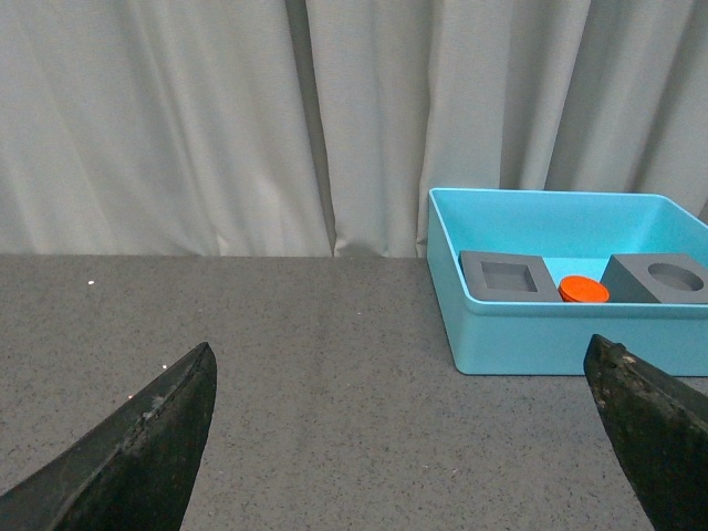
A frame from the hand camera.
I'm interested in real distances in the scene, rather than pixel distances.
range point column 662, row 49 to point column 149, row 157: 62.3 centimeters.
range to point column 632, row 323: 39.9 centimeters.
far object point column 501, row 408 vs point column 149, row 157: Point column 149, row 157.
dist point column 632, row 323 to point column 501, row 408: 14.2 centimeters.
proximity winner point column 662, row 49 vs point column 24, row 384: Point column 24, row 384.
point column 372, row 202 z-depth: 56.9 centimeters.
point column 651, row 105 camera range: 56.1 centimeters.
